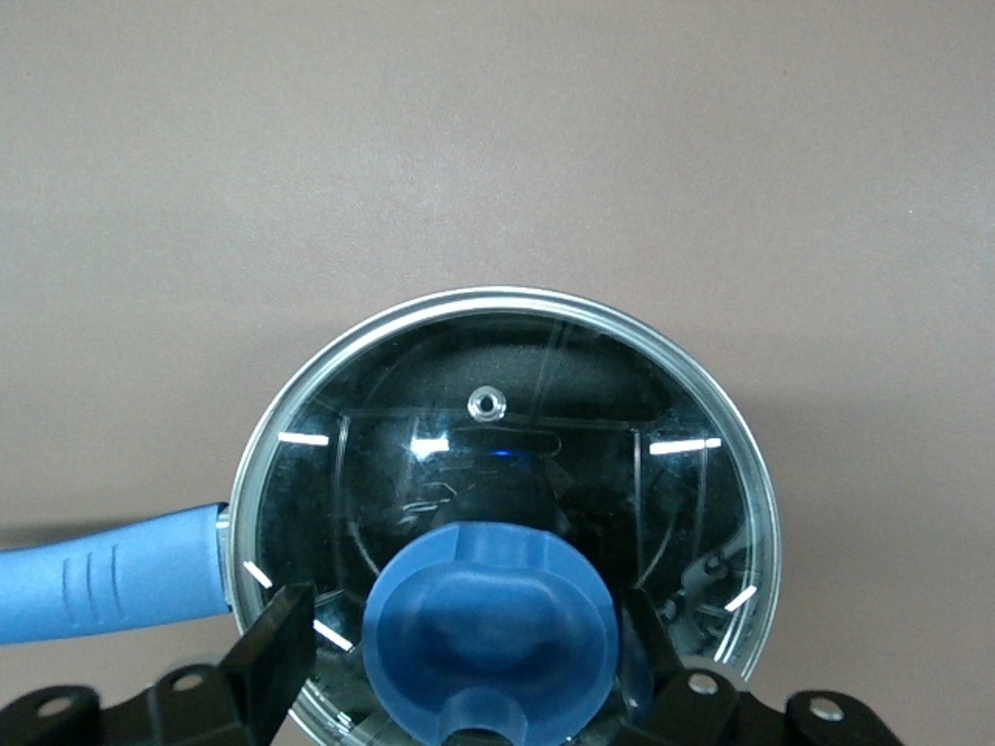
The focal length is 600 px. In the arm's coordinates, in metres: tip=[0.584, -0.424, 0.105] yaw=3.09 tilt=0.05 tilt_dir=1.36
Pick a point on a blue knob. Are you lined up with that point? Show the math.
Blue knob: at (490, 630)
Going straight down, the gripper lands at: (464, 607)
Offset right in the picture: about 0.008 m
Offset up in the picture: about 0.007 m, ignoring height (the point only appears below the landing spot because of the viewpoint)
Picture right, in the arm's axes = (cos(yaw), sin(yaw)) = (cos(3.09), sin(3.09)) = (-0.999, 0.052)
Picture up, in the arm's axes = (-sin(yaw), cos(yaw)) = (-0.052, -0.999)
Move = offset right * picture right + offset up * picture up = 0.008 * (-0.999, 0.052) + 0.007 * (-0.052, -0.999) = (-0.008, -0.007) m
Goal = tip + move = (0.584, -0.424) + (-0.008, -0.007) = (0.576, -0.431) m
Distance to move = sqrt((-0.008)^2 + (-0.007)^2) = 0.011 m
Lined up (within 0.02 m)? 0.011 < 0.02, so yes
